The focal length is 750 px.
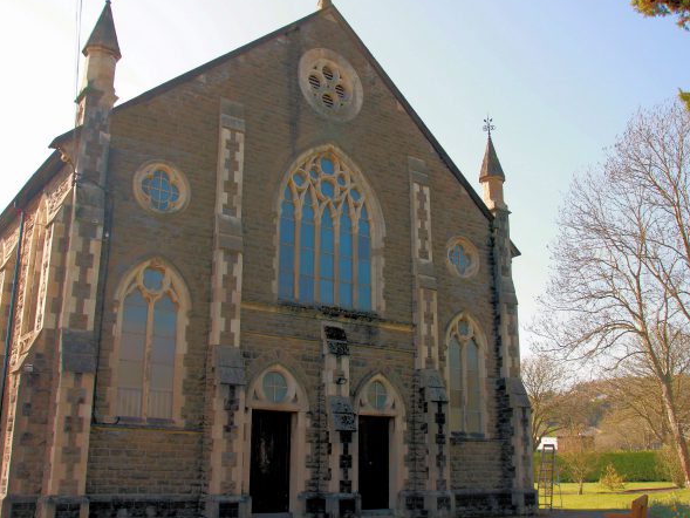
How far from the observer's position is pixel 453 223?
23.3 metres

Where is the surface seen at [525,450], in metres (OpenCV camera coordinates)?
(5.31, 5.63, 22.17)

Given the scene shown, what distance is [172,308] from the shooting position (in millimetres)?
17360

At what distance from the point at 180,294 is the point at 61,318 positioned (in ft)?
9.03

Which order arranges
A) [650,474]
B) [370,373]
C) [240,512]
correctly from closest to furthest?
[240,512], [370,373], [650,474]

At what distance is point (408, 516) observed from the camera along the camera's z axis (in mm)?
19461

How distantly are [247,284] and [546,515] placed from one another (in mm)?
11202

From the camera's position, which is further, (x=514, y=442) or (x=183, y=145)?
(x=514, y=442)

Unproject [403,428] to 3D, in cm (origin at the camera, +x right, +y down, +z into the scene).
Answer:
(156, 450, 2010)

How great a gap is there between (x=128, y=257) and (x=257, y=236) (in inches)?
131

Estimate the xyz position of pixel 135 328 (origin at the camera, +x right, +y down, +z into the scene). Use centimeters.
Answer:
(-465, 154, 1676)

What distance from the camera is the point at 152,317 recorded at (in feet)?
55.8

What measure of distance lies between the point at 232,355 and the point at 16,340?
601cm

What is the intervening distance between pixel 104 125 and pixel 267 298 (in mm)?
5537

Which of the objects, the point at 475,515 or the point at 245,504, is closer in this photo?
the point at 245,504

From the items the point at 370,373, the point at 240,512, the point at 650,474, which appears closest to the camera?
the point at 240,512

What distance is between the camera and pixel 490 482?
70.7 feet

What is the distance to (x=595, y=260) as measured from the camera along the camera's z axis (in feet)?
96.7

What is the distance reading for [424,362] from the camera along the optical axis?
20766mm

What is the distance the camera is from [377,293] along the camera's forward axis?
819 inches

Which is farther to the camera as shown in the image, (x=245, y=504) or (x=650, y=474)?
(x=650, y=474)

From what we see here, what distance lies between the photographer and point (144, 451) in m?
16.1

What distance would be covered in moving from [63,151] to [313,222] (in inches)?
255
